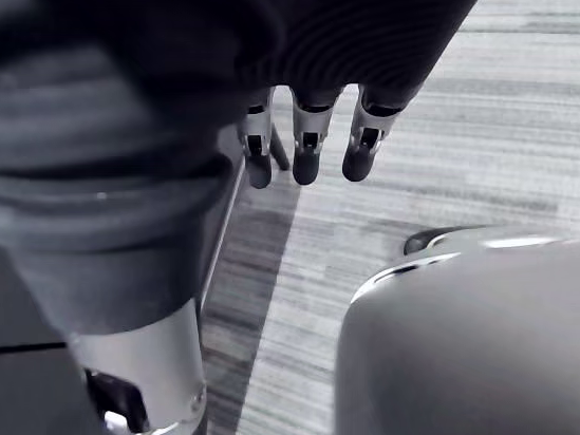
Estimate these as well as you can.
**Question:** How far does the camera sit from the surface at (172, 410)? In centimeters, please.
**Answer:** 8.5

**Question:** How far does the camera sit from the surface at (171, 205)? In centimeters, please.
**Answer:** 6.0

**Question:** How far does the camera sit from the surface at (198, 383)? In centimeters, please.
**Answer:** 9.0

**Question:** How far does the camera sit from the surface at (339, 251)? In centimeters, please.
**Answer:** 58.1

